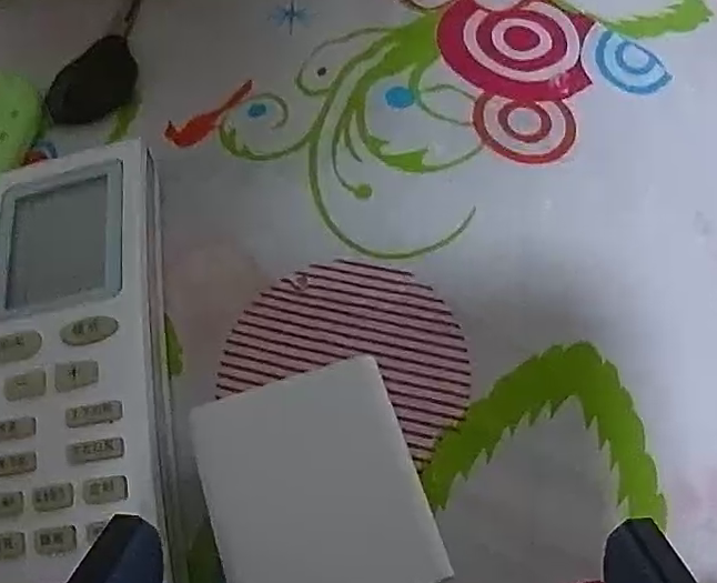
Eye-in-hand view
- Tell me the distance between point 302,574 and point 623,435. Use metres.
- 0.078 metres.
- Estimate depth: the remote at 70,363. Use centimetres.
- 13.7 centimetres.
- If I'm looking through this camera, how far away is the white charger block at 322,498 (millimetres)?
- 116 millimetres.
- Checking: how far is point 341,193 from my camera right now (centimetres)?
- 17.9 centimetres.
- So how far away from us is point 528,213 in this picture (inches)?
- 6.8 inches.
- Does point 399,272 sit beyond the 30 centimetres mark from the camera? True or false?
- False.
